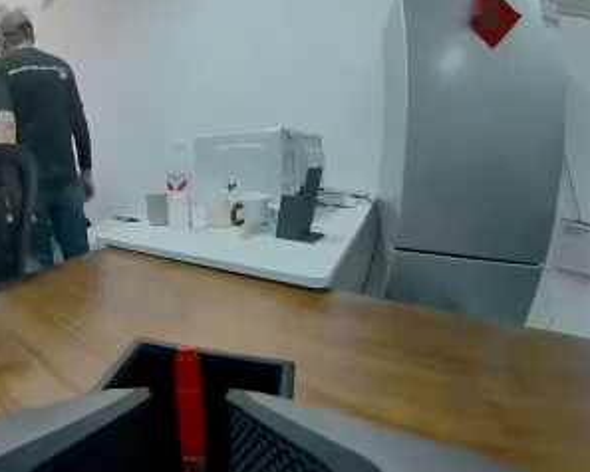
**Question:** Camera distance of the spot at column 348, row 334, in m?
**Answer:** roughly 0.399 m

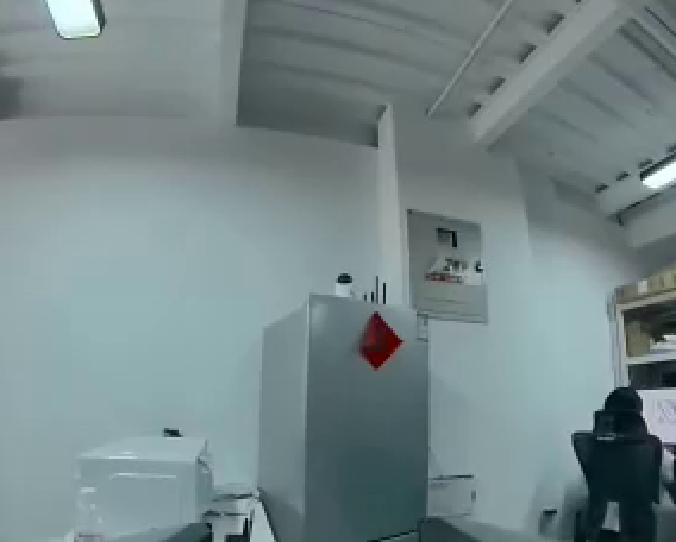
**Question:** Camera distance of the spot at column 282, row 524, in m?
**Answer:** roughly 1.043 m

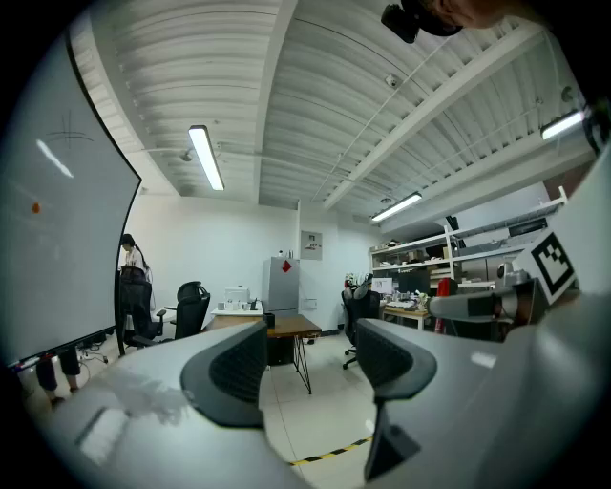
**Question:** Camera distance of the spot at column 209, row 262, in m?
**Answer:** roughly 2.354 m

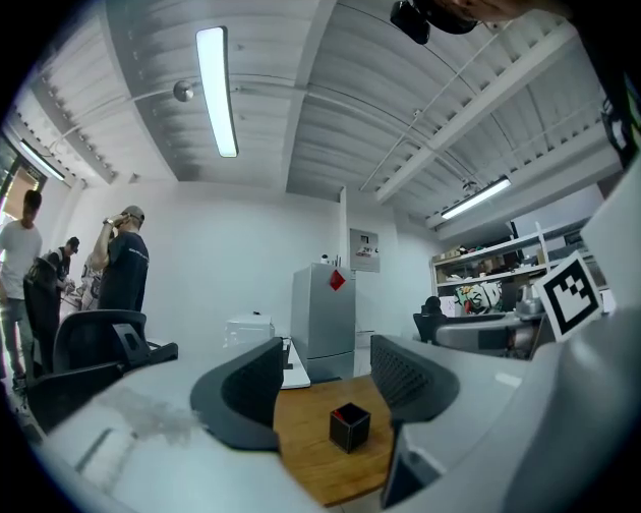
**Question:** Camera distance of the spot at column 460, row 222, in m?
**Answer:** roughly 2.443 m

